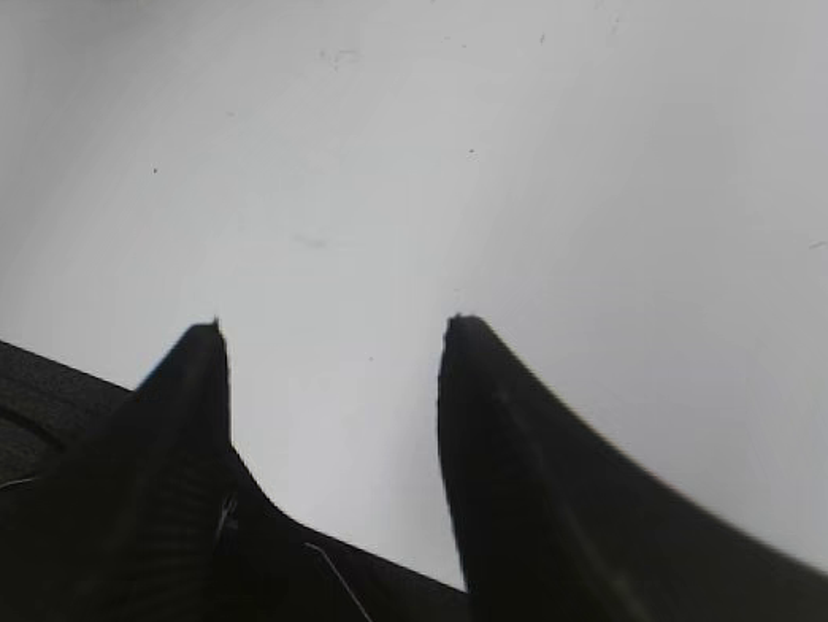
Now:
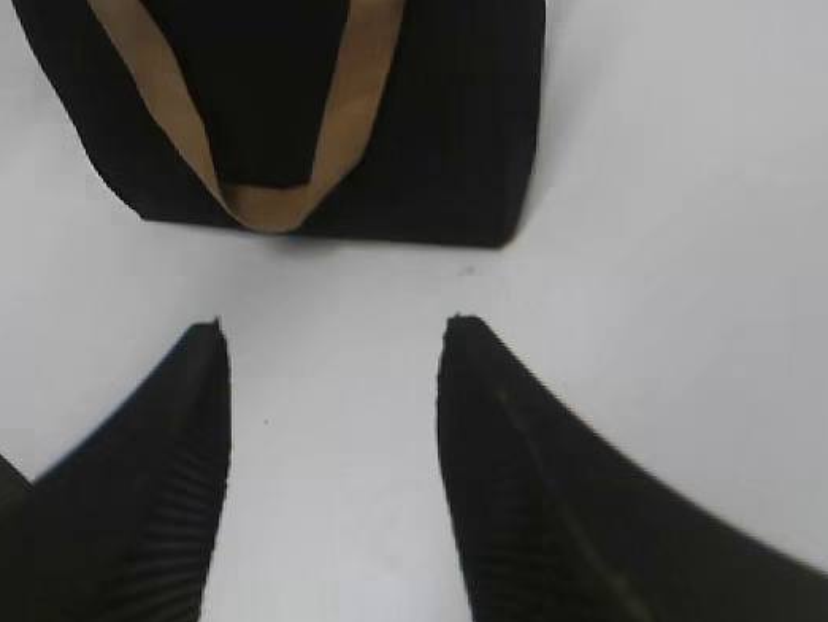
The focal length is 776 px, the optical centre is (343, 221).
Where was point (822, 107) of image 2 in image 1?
out of view
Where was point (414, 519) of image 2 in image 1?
[329, 200]
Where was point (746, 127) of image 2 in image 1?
out of view
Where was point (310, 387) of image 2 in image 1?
[184, 112]
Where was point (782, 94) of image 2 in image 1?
out of view
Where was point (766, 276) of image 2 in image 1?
out of view
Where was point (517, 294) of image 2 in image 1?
out of view
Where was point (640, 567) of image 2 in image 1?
on the gripper
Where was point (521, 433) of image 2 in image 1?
on the gripper
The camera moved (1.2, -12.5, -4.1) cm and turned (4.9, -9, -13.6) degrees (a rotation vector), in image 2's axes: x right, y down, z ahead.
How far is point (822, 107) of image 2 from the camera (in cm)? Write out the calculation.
In image 1: out of view, so can't triangulate
Estimated depth ≈ 45.1 cm
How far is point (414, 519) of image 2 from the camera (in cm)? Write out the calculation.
In image 1: (329, 200)
Lens distortion: small
Corrected for the turn = (329, 200) rotated by (-4.9, 9, 13.6) degrees = (448, 278)
Parallax in y = 278 - 519 = -241 px
Pixels from centre = 278 - 221 = 57 px
Depth = (focal length × move down - pixels from centre × move ahead) / parallax = (776 × (-12.5) - 57 × (-4.1)) / (-241) = (-9700 - (-233.7)) / (-241) = -9466.3 / (-241) = 39.3 cm
